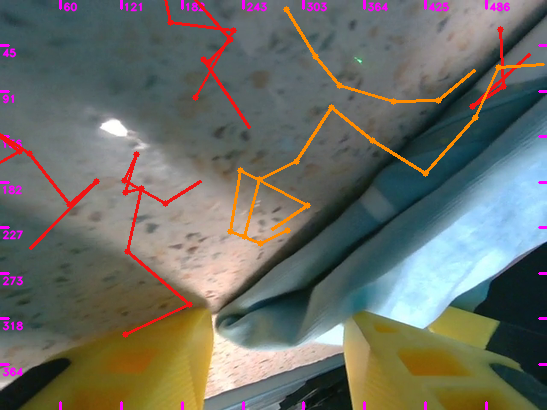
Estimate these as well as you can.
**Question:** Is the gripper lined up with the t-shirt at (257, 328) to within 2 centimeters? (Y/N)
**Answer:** Y.

